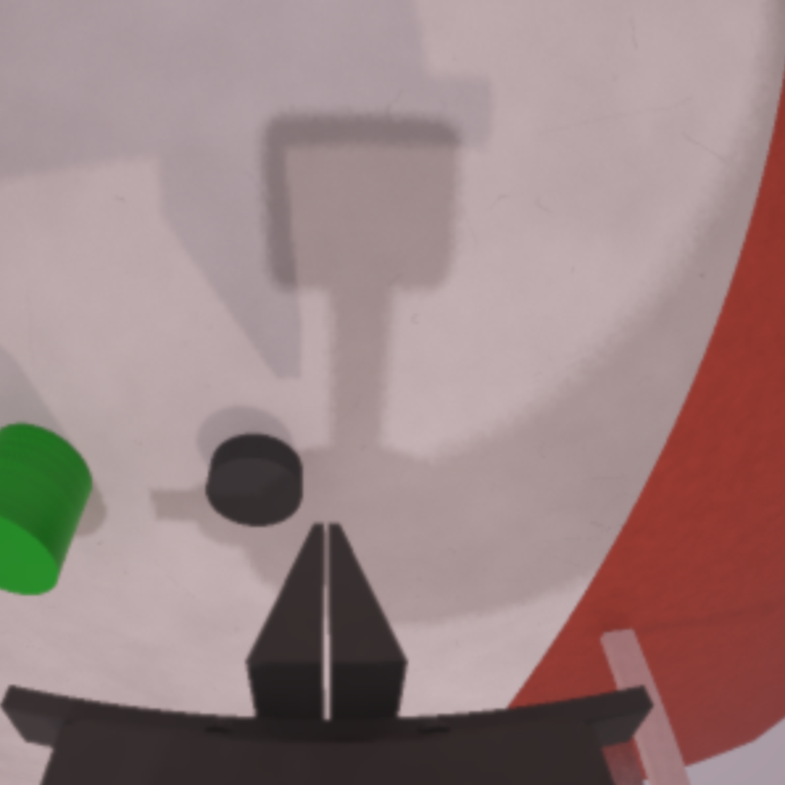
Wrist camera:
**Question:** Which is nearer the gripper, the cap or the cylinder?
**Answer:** the cap

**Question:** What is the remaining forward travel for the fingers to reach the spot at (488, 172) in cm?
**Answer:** 2.1 centimeters

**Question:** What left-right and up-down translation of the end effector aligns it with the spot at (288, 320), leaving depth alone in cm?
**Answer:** left by 0.9 centimeters / up by 4.9 centimeters

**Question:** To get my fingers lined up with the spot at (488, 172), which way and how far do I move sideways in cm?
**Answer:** right by 3.8 centimeters

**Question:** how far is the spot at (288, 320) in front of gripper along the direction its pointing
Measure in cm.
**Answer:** 2.6 centimeters

